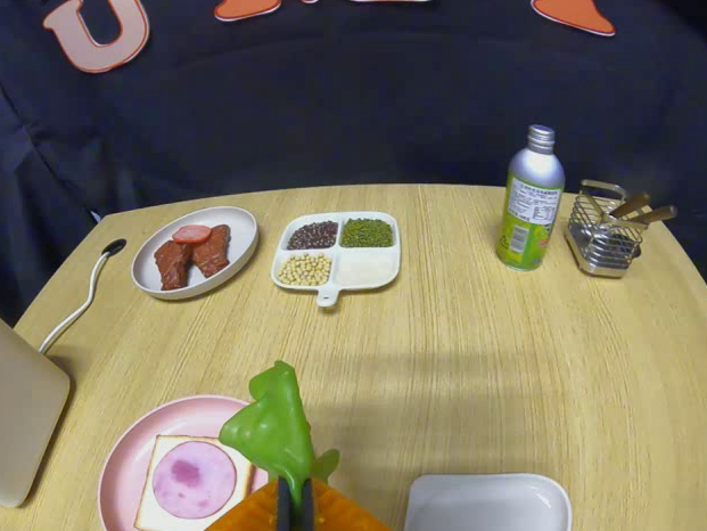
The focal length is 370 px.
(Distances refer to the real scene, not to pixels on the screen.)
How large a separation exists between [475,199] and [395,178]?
0.190 meters

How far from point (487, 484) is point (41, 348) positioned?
2.064 feet

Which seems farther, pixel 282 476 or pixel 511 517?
pixel 511 517

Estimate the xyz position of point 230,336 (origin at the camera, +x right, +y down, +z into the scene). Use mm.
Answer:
(-142, 92, 408)

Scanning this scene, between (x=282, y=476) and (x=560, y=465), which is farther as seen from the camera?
(x=560, y=465)

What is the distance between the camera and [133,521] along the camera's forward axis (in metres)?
0.210

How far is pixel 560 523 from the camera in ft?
0.628

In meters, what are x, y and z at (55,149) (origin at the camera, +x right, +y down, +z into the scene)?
(-0.802, -0.434, 0.764)

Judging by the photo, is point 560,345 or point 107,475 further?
point 560,345

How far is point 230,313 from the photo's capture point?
43.7 centimetres

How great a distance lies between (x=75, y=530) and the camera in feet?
0.662

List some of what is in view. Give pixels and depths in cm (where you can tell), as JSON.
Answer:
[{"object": "pink plate", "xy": [124, 472], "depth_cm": 25.1}, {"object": "leafy greens", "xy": [273, 429]}, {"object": "wire basket", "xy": [607, 230]}, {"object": "empty white tray", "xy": [490, 522], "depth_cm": 20.9}, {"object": "wooden table", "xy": [526, 362], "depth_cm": 33.5}]

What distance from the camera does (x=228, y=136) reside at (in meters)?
0.711

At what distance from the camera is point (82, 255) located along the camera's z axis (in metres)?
0.633

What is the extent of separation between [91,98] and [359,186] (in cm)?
69.9

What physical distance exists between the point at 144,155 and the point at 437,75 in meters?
0.687

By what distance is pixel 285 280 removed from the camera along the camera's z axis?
1.483 ft

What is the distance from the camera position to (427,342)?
0.370m
